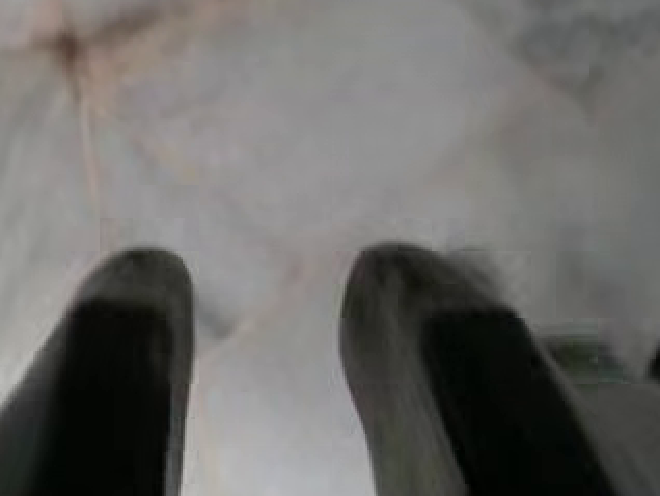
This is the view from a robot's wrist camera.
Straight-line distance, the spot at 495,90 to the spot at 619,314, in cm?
Around 19.6 cm.
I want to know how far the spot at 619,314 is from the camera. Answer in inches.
Around 27.2 in.
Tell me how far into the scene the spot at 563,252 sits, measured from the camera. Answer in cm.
Around 68.8 cm.
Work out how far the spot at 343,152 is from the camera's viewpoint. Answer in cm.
Around 68.1 cm.
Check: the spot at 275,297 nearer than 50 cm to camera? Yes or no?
No.
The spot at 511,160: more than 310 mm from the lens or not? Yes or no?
Yes.
